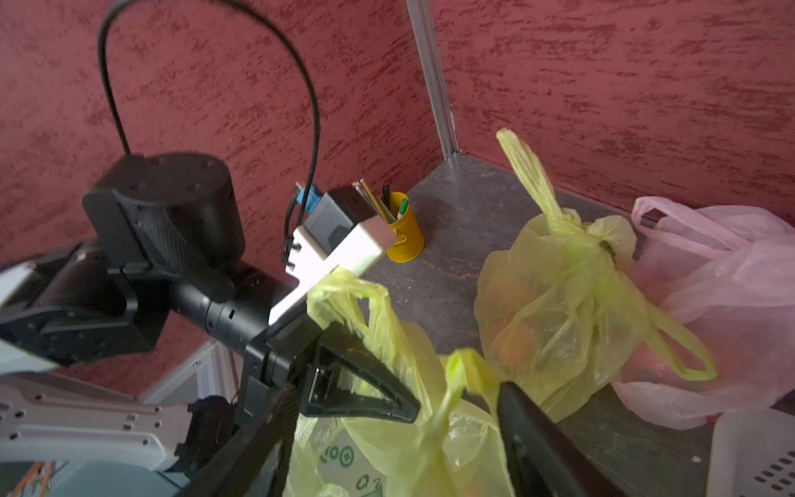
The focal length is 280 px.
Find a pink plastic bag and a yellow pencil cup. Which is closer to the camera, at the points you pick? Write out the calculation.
Pink plastic bag: at (713, 270), depth ~ 27.7 cm
Yellow pencil cup: at (410, 245), depth ~ 59.6 cm
Compare the depths: 27.7 < 59.6
Closer to the camera: pink plastic bag
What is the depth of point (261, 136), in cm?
56.2
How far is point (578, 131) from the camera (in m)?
0.512
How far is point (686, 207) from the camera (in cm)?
32.5
